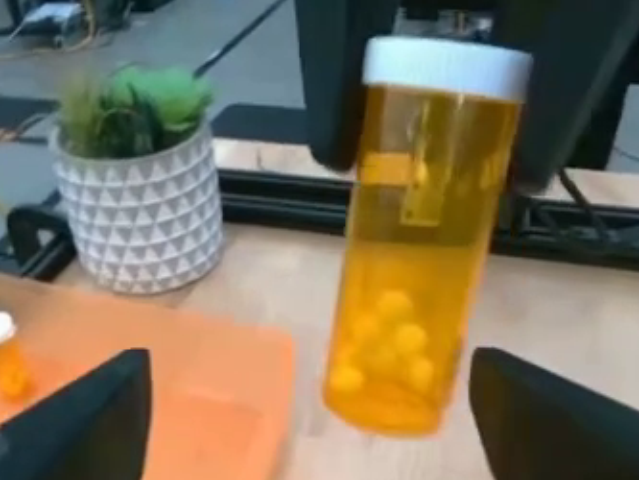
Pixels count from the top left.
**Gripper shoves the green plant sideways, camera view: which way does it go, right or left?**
left

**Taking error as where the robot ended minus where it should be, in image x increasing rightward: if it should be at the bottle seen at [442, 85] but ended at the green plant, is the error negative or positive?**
negative

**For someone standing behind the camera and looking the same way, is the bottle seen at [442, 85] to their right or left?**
right

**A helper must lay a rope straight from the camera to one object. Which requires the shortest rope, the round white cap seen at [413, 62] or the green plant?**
the round white cap

